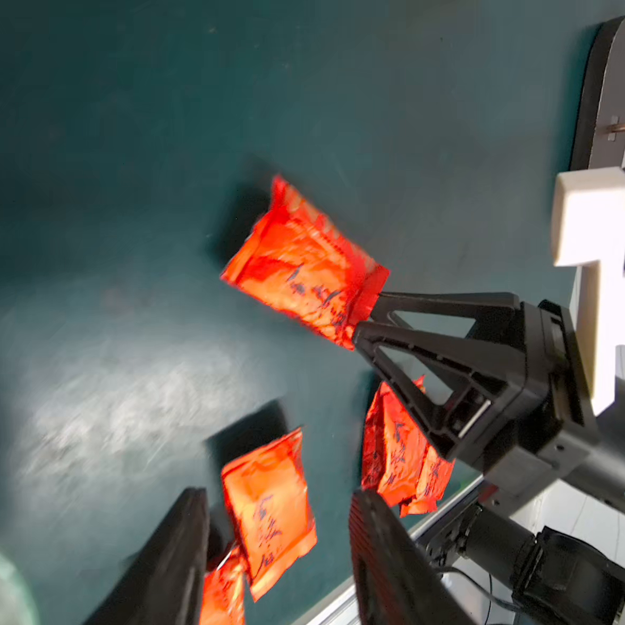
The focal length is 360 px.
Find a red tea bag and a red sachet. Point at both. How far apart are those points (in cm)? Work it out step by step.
Red tea bag: pixel (218, 590), depth ≈ 19.3 cm
Red sachet: pixel (299, 267), depth ≈ 17.6 cm
Difference in the image plane ≈ 16.8 cm
Depth difference = 19.3 - 17.6 = 1.7 cm
Straight-line distance = sqrt(difference in the image plane^2 + depth difference^2) = sqrt(16.8^2 + 1.7^2) = 16.9 cm
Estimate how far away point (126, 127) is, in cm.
14.4
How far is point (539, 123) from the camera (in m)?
0.351
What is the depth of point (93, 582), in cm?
17.4
